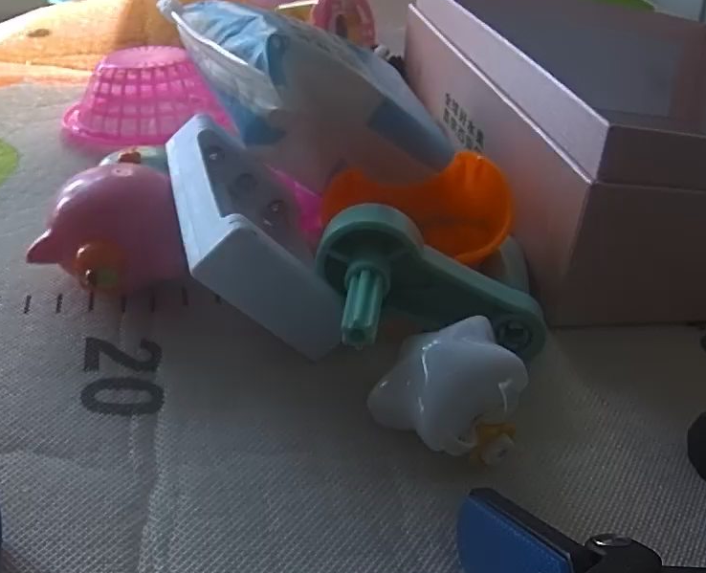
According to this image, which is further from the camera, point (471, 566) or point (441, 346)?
point (441, 346)

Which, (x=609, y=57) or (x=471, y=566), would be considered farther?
(x=609, y=57)

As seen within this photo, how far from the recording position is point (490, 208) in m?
0.20

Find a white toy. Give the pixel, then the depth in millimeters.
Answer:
[451, 383], 153 millimeters

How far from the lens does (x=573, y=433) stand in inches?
6.88

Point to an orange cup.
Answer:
(455, 206)

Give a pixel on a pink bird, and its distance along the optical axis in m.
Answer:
(111, 234), 0.175 m

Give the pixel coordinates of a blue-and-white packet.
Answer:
(274, 77)

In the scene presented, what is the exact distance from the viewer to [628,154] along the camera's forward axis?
0.628 feet

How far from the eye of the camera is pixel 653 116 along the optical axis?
385 mm

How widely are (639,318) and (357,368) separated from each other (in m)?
0.11

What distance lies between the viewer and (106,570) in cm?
11.9

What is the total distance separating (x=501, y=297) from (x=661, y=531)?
0.07 meters

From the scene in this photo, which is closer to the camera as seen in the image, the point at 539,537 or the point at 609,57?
the point at 539,537

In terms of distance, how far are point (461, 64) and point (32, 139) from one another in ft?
0.59

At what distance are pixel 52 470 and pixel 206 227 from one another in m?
0.06

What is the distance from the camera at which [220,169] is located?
176 mm

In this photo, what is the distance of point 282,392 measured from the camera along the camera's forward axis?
0.556 feet

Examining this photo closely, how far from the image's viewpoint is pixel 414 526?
14.1cm

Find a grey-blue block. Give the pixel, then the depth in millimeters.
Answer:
[245, 239], 154 millimeters

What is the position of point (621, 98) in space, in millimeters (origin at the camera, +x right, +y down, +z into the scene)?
(156, -106, 375)

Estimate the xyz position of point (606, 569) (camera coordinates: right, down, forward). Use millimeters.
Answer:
(36, 37, 87)

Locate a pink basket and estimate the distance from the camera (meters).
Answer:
[140, 91], 0.256 meters
